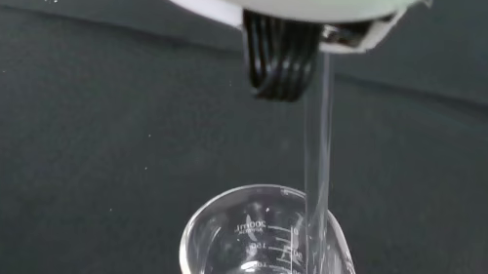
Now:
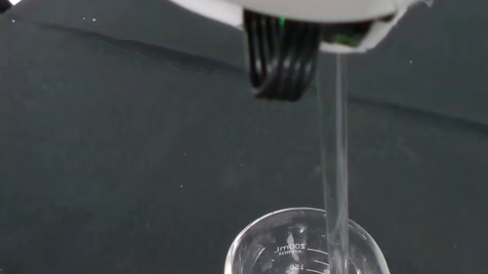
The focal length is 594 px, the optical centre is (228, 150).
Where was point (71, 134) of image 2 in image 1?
[32, 118]
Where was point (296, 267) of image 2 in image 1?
[257, 246]
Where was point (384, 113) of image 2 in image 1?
[351, 89]
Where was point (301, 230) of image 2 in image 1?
[256, 208]
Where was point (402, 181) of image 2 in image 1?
[369, 157]
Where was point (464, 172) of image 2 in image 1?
[431, 145]
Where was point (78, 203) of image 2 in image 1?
[40, 189]
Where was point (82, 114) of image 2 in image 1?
[44, 98]
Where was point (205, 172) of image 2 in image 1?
[170, 153]
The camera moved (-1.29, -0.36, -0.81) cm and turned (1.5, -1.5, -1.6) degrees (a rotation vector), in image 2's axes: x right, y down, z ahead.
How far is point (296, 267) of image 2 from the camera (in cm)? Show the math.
In image 1: (257, 246)
Lens distortion: small
Corrected for the turn = (257, 246) rotated by (-1.5, 1.5, 1.6) degrees = (270, 263)
Parallax in x = 270 - 296 = -26 px
Pixels from centre = 270 - 228 = 42 px
Depth = (focal length · move right - pixels from centre · move ahead) / parallax = (594 · (-1.29) - 42 · (-0.81)) / (-26) = (-766.26 - (-34.02)) / (-26) = -732.24 / (-26) = 28.2 cm
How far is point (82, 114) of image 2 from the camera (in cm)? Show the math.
In image 1: (44, 98)
Lens distortion: small
Corrected for the turn = (44, 98) rotated by (-1.5, 1.5, 1.6) degrees = (63, 109)
Parallax in x = 63 - 82 = -19 px
Pixels from centre = 63 - 228 = -165 px
Depth = (focal length · move right - pixels from centre · move ahead) / parallax = (594 · (-1.29) - (-165) · (-0.81)) / (-19) = (-766.26 - 133.65) / (-19) = -899.91 / (-19) = 47.4 cm
